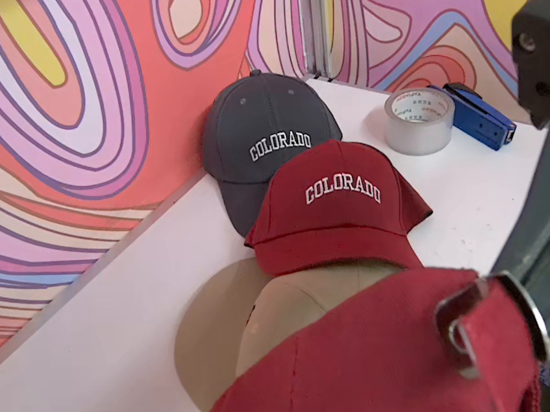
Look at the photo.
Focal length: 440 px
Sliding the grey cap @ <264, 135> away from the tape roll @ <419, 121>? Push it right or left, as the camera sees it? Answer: left
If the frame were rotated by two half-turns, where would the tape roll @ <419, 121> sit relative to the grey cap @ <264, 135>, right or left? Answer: right
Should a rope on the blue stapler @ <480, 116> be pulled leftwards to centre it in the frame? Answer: yes
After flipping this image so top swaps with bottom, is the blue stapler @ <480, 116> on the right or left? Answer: right
